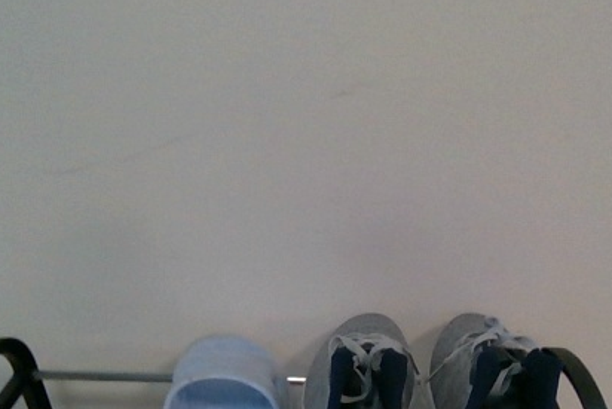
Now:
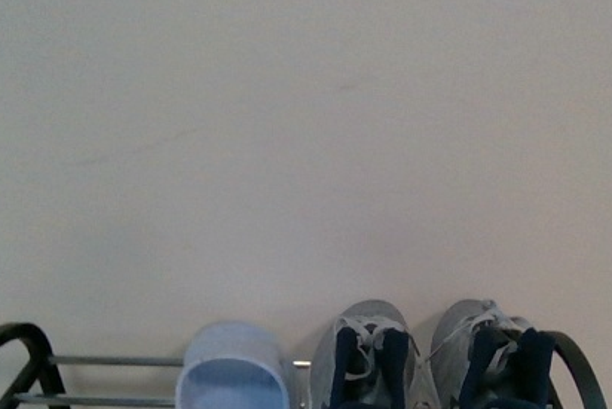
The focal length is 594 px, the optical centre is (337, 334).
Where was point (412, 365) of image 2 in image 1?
[410, 384]
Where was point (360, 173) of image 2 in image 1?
[357, 183]
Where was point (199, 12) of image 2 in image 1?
[187, 15]
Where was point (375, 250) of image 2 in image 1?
[372, 263]
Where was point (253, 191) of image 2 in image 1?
[245, 201]
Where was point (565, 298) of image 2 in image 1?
[569, 312]
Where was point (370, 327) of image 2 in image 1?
[367, 347]
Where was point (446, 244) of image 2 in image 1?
[446, 257]
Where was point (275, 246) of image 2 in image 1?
[268, 258]
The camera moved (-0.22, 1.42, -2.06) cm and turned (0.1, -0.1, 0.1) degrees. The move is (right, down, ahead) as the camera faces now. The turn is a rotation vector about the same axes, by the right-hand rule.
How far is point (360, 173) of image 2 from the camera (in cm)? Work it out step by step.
Same point in image 1: (357, 183)
Lens distortion: small
With the camera's turn undone = (357, 183) rotated by (-0.1, 0.1, -0.1) degrees = (358, 184)
Disparity in y = 184 - 173 = 11 px
Pixels from centre = 184 - 334 = -150 px
Depth = (focal length * move down - pixels from centre * move ahead) / disparity = (594 * 1.42 - (-150) * (-2.06)) / 11 = (843.48 - 309) / 11 = 534.48 / 11 = 48.6 cm
